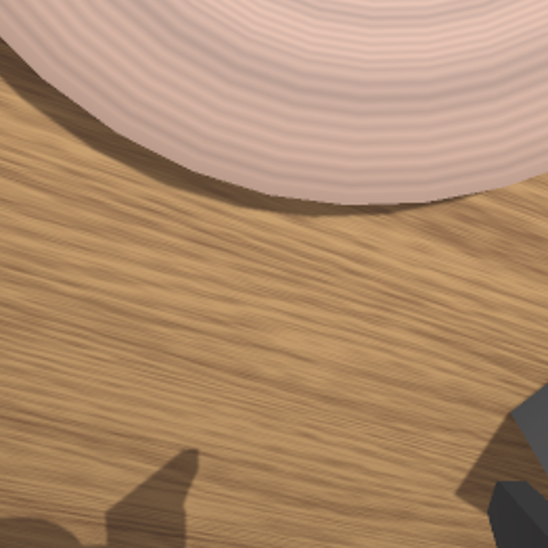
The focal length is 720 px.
I want the one farther from the camera, the point at (254, 61) or the point at (360, 216). -> point at (360, 216)
depth check: the point at (490, 302) vs the point at (295, 19), which is farther -> point at (490, 302)
From where this photo was taken, how far away is the point at (107, 5) in centimetres? No need to be exact. Number only. -> 17
How far away from the viewer does the point at (398, 51) sit in centimetres? No need to be exact. Number only. -> 19
What's the spatial distance between the point at (360, 216) and the point at (254, 61) in centimetres? No need to be exact. Number only. -> 6
The point at (99, 187) — depth in centimetres? No need to be exact. Number only. -> 20
What distance separates the point at (107, 5) from the point at (99, 187) in centimetres? No need to be exact. Number only. -> 5
